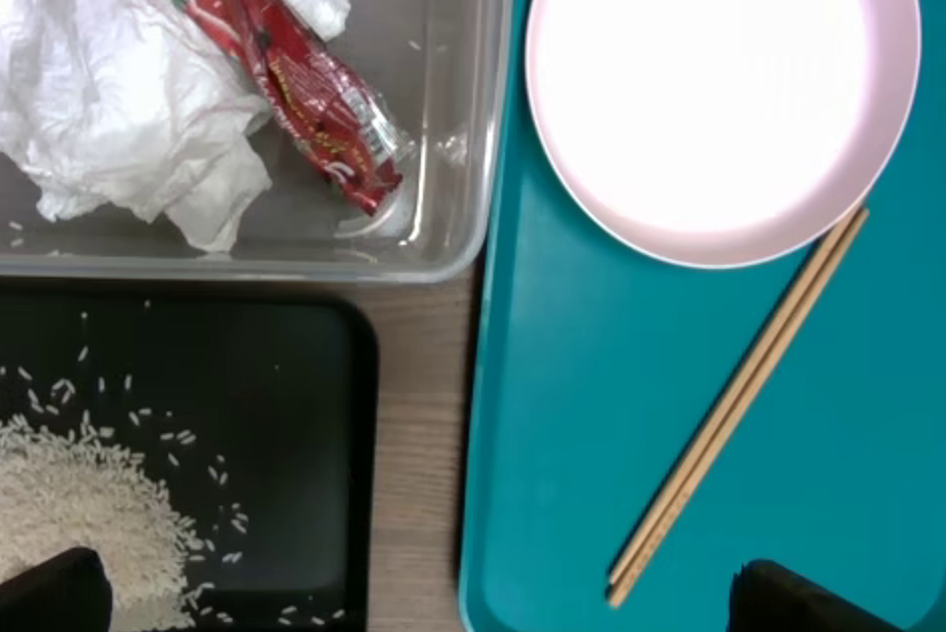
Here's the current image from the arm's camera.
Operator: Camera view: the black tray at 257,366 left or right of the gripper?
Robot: left
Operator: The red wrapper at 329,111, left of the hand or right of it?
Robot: left
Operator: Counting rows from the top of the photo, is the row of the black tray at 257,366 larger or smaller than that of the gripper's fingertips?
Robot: smaller
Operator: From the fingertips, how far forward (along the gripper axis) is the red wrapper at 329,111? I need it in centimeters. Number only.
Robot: 21.2
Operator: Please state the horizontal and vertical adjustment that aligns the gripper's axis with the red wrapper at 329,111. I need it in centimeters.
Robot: 3.8 left, 4.5 up
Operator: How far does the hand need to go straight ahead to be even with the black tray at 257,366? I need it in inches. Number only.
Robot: 8.1
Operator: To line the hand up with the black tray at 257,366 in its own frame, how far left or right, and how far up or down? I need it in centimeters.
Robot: 7.9 left, 6.9 down
